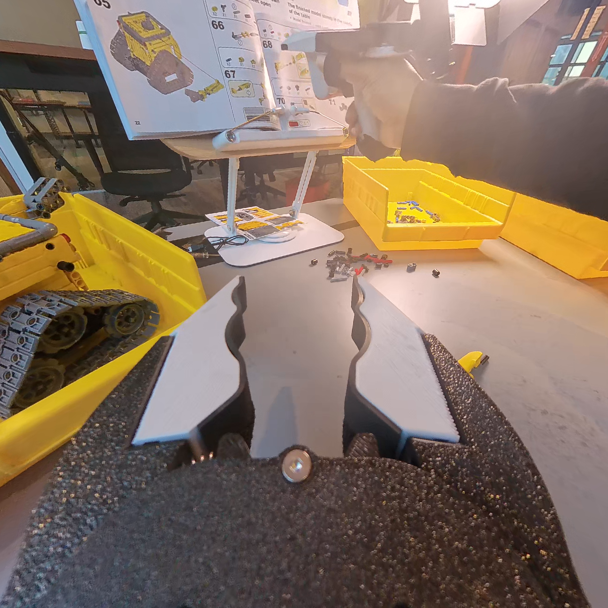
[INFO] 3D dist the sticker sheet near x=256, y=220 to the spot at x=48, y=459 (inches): 17.6
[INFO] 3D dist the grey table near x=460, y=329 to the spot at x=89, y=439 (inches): 12.9
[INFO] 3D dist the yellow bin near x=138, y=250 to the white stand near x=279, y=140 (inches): 8.7
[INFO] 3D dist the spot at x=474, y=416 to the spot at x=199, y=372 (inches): 3.0
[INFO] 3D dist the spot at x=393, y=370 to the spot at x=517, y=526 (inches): 1.6
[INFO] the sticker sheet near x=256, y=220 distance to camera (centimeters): 51.9
